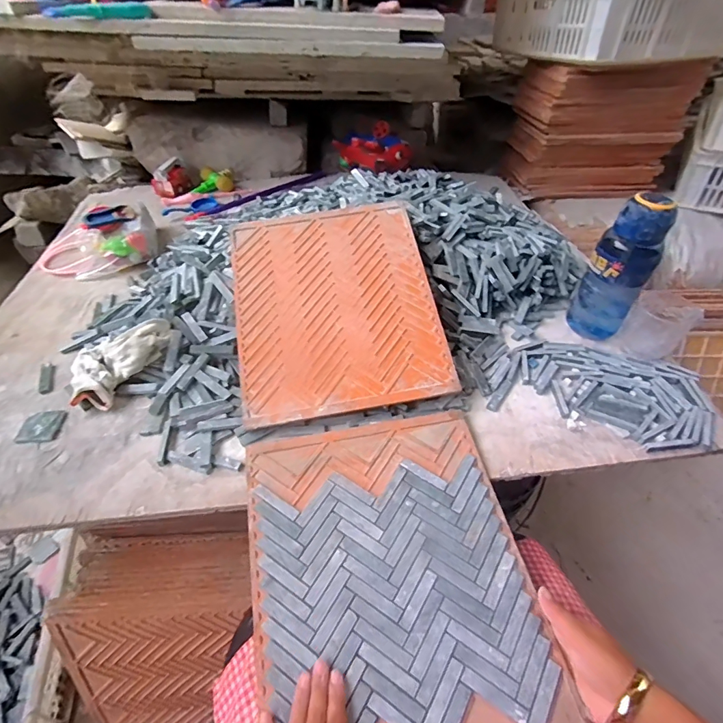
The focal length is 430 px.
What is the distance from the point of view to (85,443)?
56.5 centimetres

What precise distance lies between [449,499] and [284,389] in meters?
0.26

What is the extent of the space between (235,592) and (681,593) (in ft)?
2.75

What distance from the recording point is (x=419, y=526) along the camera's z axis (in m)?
0.49

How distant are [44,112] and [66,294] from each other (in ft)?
2.32

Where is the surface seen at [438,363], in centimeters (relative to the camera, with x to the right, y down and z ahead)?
(10.7, 0.2, 59.2)

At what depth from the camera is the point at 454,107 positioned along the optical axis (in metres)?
1.58

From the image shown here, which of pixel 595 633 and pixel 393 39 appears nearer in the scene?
pixel 595 633

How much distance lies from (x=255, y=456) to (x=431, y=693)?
0.31 metres

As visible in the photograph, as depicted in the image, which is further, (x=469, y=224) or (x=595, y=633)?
(x=469, y=224)

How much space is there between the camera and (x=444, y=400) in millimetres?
590

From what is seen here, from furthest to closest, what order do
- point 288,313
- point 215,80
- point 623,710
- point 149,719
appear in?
point 215,80 > point 149,719 > point 288,313 > point 623,710

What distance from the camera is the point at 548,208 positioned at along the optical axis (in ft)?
3.52

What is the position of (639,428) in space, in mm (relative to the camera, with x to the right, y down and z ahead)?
(369, 89, 568)

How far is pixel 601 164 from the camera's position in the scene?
1.07 metres

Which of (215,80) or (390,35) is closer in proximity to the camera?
(390,35)

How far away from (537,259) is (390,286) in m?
0.26

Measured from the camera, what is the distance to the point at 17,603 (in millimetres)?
803

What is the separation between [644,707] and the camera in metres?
0.36

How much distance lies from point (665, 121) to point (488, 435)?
98.8 centimetres

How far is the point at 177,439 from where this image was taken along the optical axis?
22.67 inches

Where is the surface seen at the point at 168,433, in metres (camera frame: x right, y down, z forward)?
(-0.259, 0.097, 0.572)

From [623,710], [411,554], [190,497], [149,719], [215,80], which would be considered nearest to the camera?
[623,710]
